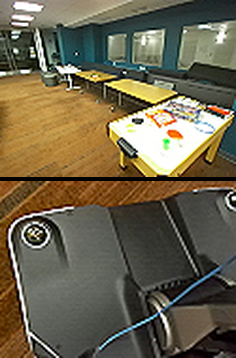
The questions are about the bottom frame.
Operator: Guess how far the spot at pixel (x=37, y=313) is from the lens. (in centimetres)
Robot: That's 38.8 centimetres.
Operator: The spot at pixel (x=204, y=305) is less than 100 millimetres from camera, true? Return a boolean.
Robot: False
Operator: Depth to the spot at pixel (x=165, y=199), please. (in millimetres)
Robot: That's 548 millimetres.
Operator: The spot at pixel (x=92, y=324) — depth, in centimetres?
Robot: Maybe 39.5 centimetres.
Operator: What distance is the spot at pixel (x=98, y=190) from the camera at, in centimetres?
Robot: That's 80.2 centimetres.
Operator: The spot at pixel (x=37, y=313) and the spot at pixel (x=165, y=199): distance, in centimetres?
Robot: Close to 43.6 centimetres.
